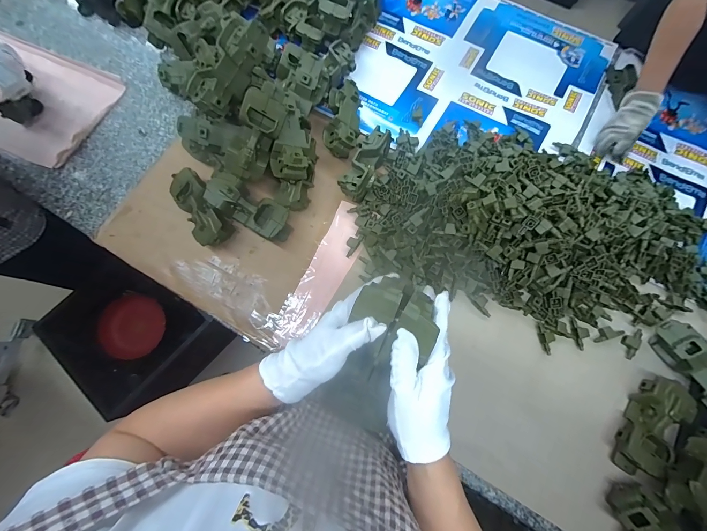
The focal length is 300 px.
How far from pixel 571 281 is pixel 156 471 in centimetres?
70.5

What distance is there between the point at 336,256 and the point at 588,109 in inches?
28.80

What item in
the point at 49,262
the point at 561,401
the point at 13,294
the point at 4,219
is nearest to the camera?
the point at 561,401

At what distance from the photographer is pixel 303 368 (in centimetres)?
29.4

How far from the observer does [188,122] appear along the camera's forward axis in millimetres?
622

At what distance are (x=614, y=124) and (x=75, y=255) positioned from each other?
1487 millimetres

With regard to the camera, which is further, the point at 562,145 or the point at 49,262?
the point at 49,262

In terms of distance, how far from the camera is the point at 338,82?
0.774 m

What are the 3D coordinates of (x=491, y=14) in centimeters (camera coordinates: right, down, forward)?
(38.5, -69.9, 84.9)

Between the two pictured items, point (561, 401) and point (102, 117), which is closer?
point (561, 401)

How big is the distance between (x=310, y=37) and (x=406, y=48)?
0.266 metres

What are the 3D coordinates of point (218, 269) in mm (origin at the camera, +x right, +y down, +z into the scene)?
(-294, 9, 663)

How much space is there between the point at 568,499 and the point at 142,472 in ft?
2.274

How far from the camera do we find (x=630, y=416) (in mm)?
574

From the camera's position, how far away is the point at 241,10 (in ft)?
2.713

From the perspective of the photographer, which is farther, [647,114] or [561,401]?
[647,114]

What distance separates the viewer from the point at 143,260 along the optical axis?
2.217 feet

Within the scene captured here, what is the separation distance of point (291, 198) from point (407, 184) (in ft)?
0.833

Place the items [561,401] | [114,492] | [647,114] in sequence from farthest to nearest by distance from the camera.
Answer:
1. [647,114]
2. [561,401]
3. [114,492]

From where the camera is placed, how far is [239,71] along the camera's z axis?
566mm

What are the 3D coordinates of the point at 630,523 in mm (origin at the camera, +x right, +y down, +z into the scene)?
(450, 418, 494)

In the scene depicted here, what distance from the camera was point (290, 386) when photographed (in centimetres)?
30.3

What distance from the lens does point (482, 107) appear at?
78.0 centimetres
